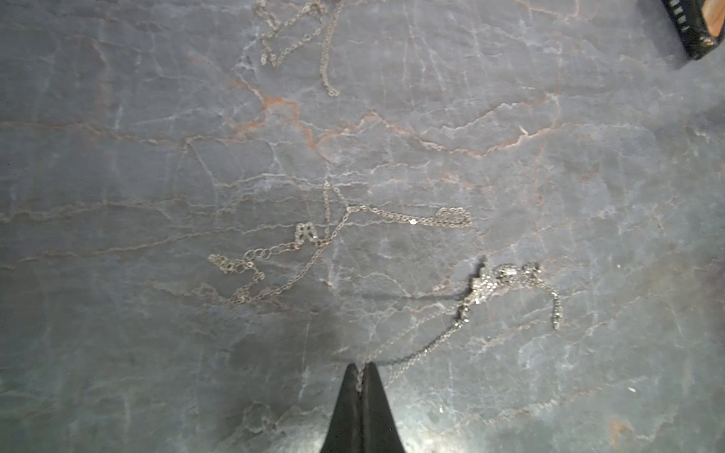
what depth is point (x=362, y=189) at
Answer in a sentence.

The depth is 12.7 centimetres.

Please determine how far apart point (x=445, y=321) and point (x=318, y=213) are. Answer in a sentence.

My estimate is 8.2 centimetres.

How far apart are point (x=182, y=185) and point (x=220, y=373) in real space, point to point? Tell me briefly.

approx 7.3 centimetres

